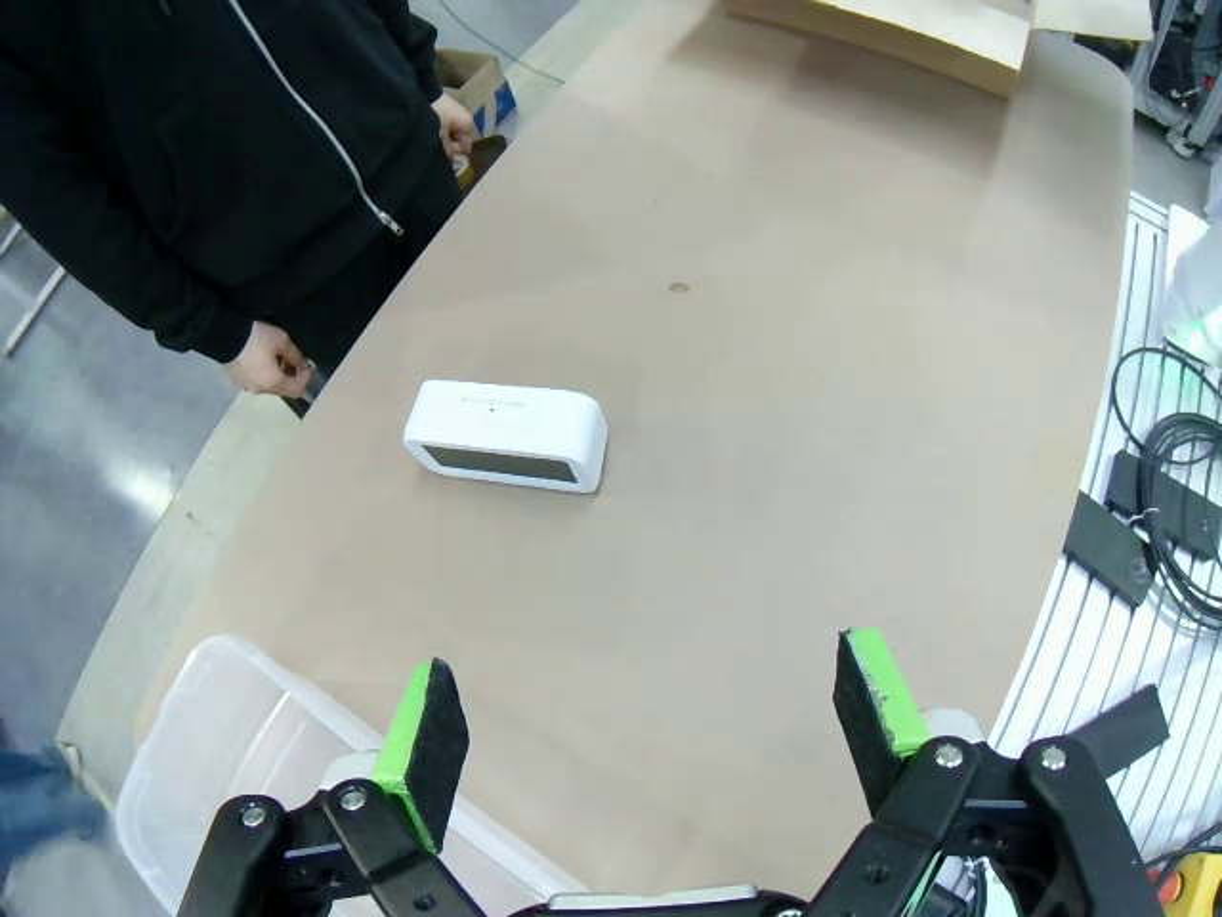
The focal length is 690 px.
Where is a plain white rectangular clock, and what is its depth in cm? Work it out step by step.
Position in the image: (506, 434)
Edges: (407, 421), (604, 445)
Apparent size = √((604 - 407)² + (445 - 421)²) = 198 px
Real size ≈ 13.9 cm
Depth = focal length × real size / apparent size = 690 × 13.9 / 198 = 48.4 cm
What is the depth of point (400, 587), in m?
0.500
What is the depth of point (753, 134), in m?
0.602
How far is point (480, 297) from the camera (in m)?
0.582
